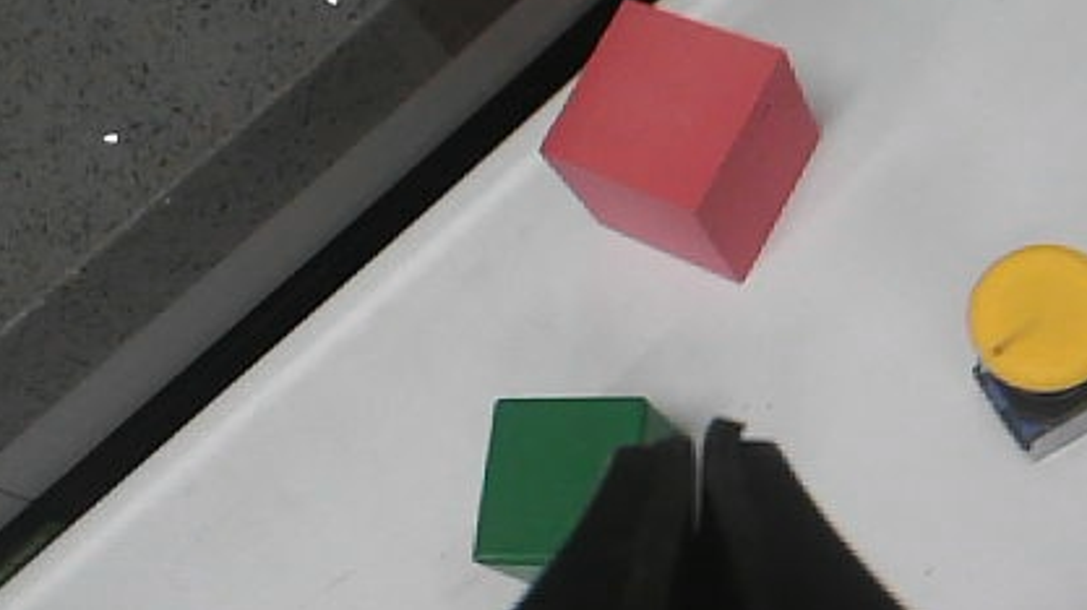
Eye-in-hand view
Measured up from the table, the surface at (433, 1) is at 8.3 centimetres.
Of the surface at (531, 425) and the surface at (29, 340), the surface at (531, 425) is lower.
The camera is 38.8 centimetres above the table.
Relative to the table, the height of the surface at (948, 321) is 0.0 centimetres.
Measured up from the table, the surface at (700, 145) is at 5.8 centimetres.
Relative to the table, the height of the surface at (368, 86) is 7.4 centimetres.
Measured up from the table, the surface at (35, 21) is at 9.5 centimetres.
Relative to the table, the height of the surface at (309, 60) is 9.6 centimetres.
